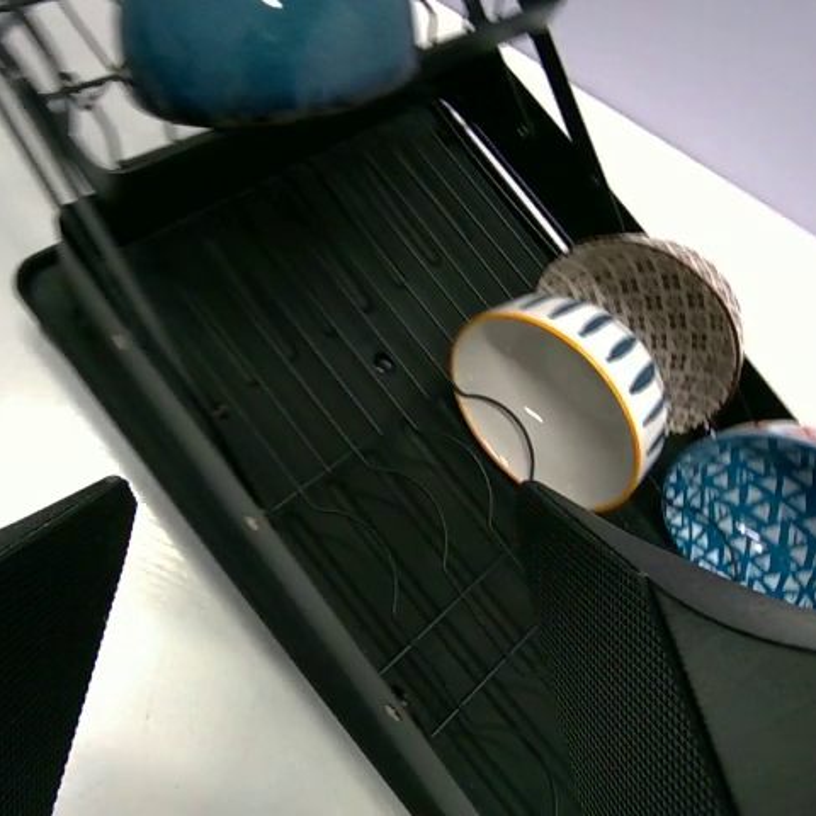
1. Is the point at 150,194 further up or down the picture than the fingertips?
The point at 150,194 is further up in the picture.
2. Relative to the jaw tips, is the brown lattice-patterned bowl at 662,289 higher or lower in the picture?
In the picture, the brown lattice-patterned bowl at 662,289 appears higher than the jaw tips.
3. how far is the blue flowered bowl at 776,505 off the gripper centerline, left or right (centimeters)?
25.7 cm right.
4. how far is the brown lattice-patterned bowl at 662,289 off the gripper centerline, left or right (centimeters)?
16.4 cm right.
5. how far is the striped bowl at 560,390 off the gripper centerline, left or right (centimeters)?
11.1 cm right.
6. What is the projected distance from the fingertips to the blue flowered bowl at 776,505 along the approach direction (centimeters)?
Close to 12.7 cm.
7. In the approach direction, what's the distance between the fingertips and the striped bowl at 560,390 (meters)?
About 0.142 m, forward only.
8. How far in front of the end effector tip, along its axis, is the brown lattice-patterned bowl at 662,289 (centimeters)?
Approximately 18.4 cm.
